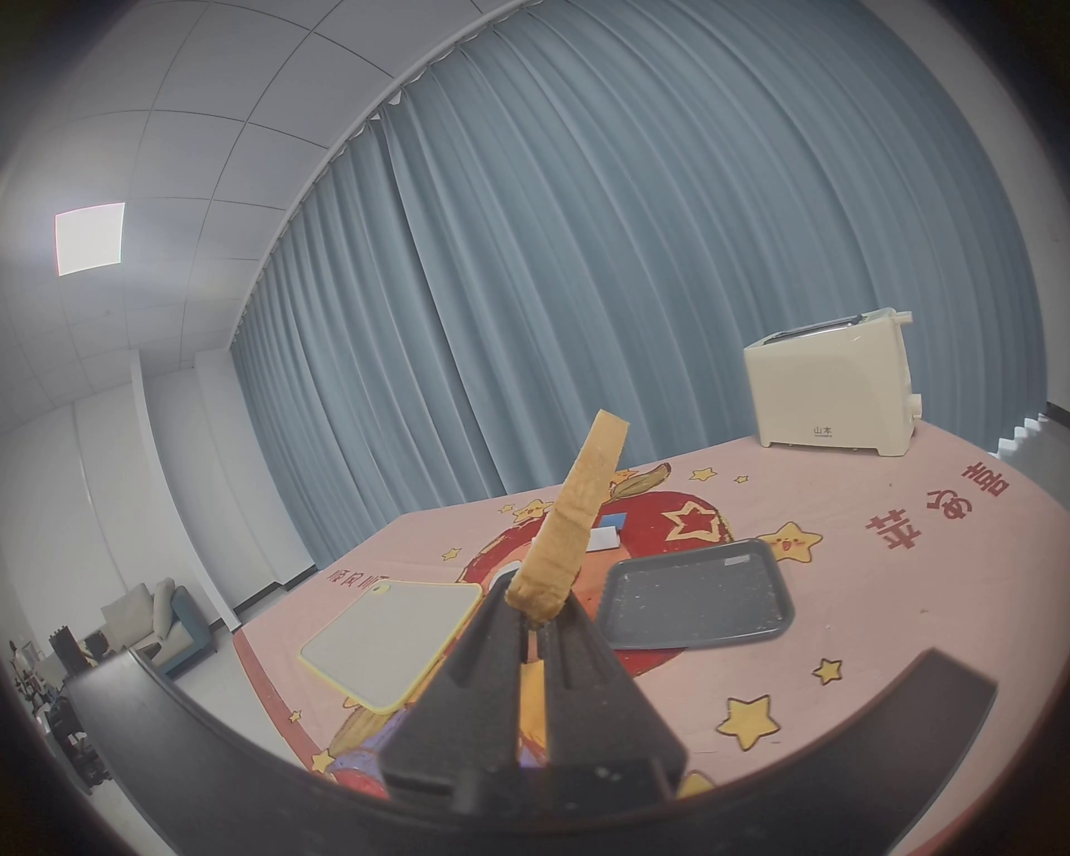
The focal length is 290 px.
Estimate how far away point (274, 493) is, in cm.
250.3
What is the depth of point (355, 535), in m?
1.998
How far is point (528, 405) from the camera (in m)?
1.133
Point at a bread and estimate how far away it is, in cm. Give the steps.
Position in the image: (569, 515)
Edge pixels: (550, 509), (591, 530)
Apparent size = √((591 - 550)² + (530 - 509)²) = 46 px
True size ≈ 1.2 cm
Distance from the camera = focal length × true size / apparent size = 290 × 1.2 / 46 = 7.6 cm
